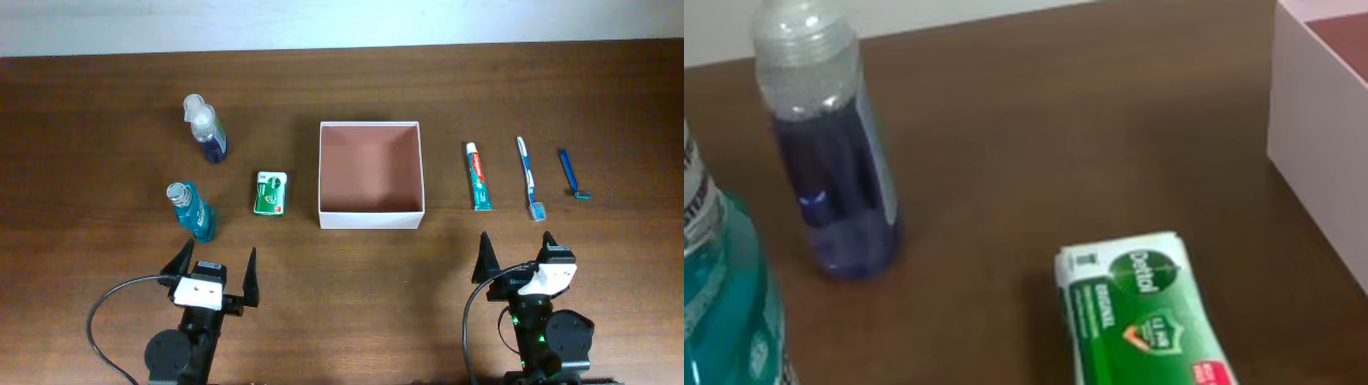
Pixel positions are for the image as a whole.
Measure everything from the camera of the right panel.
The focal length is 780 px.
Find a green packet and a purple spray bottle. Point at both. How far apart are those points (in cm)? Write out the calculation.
Green packet: at (1144, 341), depth: about 28.5 cm
Purple spray bottle: at (826, 137), depth: about 33.0 cm
Offset in the image plane: about 14.9 cm
Depth offset = 33.0 - 28.5 = 4.5 cm
Distance = sqrt(offset in the image plane^2 + depth offset^2) = sqrt(14.9^2 + 4.5^2) = 15.6 cm
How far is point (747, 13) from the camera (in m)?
0.600
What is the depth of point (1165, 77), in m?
0.517
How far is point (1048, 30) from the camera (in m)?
0.602
